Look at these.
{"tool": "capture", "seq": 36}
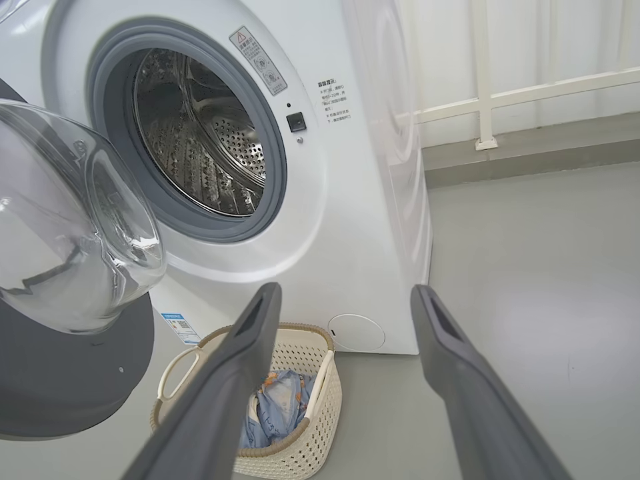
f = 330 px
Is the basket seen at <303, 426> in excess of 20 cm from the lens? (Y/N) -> Y
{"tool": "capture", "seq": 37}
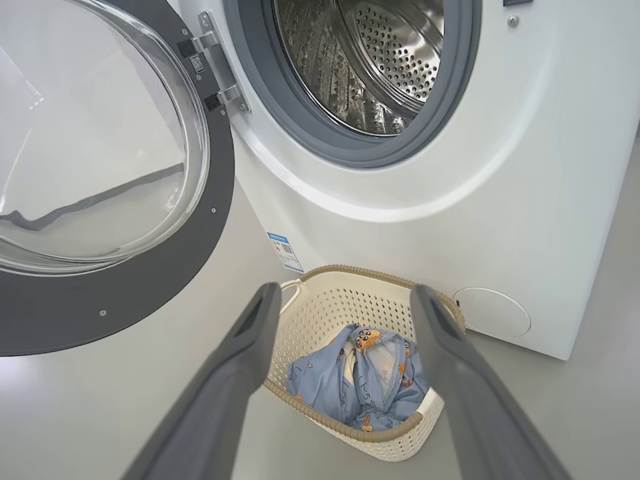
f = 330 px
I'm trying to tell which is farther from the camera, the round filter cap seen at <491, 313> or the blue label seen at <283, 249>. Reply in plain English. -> I'd go with the blue label.
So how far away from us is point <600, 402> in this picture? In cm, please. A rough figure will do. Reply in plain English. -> It's roughly 39 cm from the lens.
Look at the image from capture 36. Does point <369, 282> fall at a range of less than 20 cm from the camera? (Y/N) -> N
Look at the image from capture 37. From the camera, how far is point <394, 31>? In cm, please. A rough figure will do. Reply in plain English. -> Its depth is about 59 cm.
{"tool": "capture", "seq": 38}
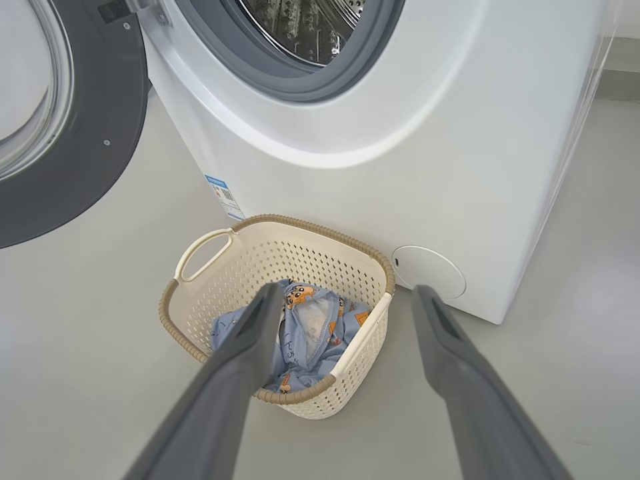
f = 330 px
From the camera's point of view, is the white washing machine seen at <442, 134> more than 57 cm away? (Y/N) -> N
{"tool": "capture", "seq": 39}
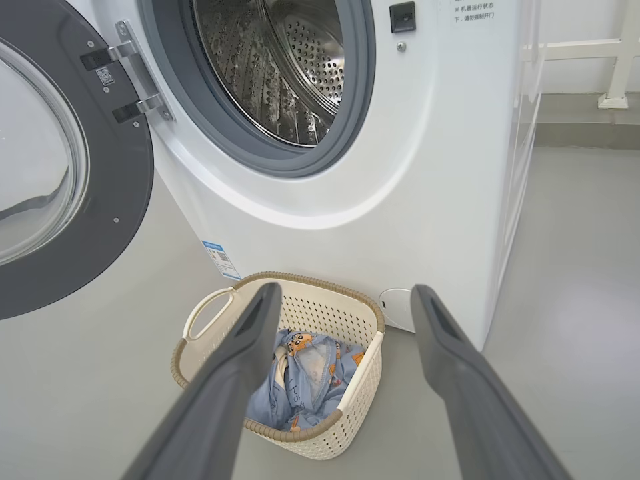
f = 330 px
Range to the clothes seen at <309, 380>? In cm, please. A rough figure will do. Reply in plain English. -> Looks like 46 cm.
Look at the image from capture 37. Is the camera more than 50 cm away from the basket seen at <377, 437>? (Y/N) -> N
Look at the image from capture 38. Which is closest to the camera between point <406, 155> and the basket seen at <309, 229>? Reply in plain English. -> The closer one is point <406, 155>.
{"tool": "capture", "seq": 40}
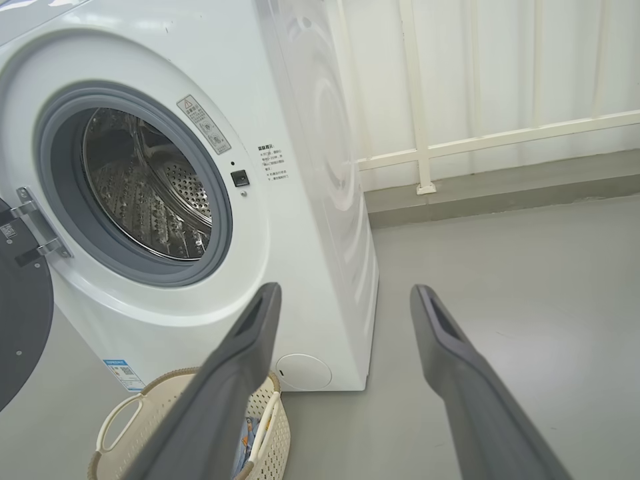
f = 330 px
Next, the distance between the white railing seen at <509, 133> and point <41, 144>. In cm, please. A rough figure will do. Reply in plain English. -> About 122 cm.
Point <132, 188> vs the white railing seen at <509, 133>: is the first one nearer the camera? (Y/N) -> Y
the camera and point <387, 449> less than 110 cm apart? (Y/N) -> Y
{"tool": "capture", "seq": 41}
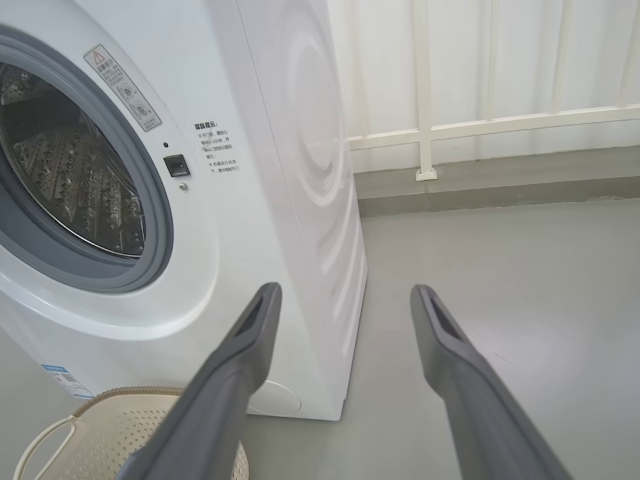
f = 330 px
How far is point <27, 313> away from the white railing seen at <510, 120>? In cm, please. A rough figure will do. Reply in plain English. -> roughly 122 cm
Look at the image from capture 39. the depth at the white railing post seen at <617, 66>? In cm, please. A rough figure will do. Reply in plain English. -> I'd estimate 78 cm.
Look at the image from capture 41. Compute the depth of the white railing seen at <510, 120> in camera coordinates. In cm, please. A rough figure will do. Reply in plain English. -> It's roughly 95 cm from the lens.
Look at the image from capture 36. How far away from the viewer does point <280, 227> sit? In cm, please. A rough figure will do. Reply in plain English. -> Close to 53 cm.
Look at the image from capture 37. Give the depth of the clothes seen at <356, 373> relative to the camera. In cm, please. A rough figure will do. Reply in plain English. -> It's about 45 cm away.
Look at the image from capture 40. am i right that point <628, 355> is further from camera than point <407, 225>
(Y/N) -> N
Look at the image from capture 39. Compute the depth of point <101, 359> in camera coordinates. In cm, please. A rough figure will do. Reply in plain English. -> Approximately 69 cm.
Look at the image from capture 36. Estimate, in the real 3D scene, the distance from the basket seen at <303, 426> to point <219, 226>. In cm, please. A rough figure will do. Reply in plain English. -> Close to 35 cm.
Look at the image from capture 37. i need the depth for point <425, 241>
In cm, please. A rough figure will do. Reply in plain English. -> 45 cm from the camera.
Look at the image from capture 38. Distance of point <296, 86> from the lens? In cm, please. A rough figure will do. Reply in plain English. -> It's about 38 cm away.
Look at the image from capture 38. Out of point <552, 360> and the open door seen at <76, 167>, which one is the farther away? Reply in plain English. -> It would be the open door seen at <76, 167>.
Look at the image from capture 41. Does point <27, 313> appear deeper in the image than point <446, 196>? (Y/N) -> N
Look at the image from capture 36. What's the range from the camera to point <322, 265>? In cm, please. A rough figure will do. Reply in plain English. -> I'd estimate 52 cm.
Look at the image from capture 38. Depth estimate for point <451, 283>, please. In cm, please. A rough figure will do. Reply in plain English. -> Close to 42 cm.
